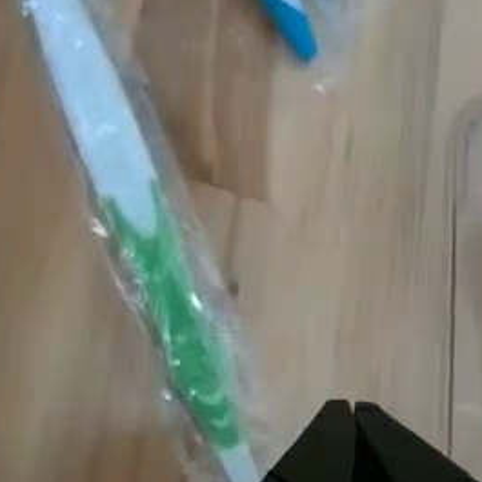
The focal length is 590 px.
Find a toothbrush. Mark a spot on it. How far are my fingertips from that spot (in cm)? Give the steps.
Where the fingertips would meet: at (352, 424), depth ~ 10.9 cm
Toothbrush: at (133, 211), depth ~ 13.0 cm
Ahead = object depth - fingertip depth = 13.0 - 10.9 = 2.1 cm
Right of the fingertips ~ -4.6 cm
Down from the fingertips ~ -4.3 cm
Total distance = sqrt(ahead**2 + right**2 + down**2) = sqrt(2.1**2 + (-4.6)**2 + (-4.3)**2) = 6.6 cm
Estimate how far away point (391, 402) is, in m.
0.16
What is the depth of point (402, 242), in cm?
16.5
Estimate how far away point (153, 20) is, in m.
0.14
